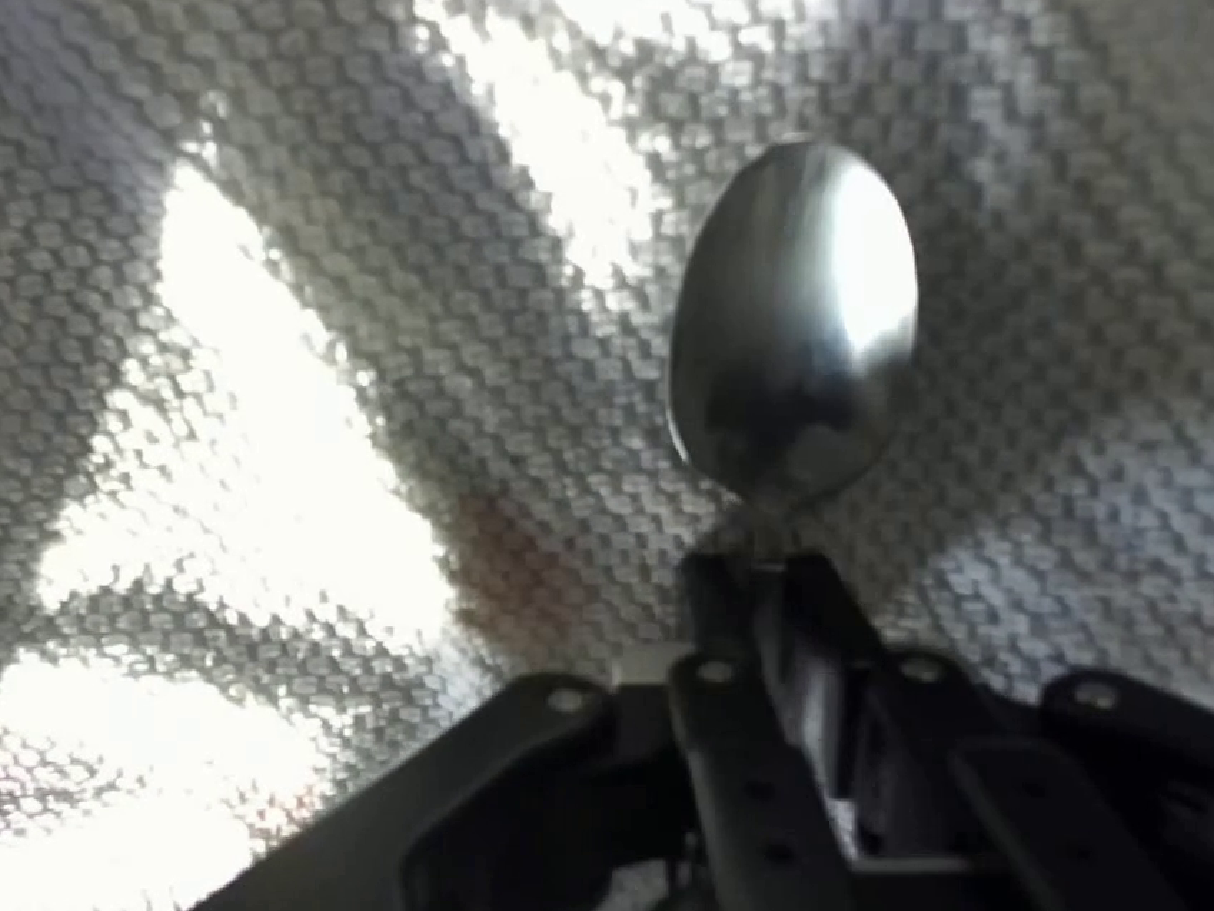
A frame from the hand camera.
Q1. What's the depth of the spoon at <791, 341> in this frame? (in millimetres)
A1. 148 millimetres.

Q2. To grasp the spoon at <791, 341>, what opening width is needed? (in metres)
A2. 0.034 metres.

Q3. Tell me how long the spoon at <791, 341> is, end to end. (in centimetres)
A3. 5.5 centimetres.

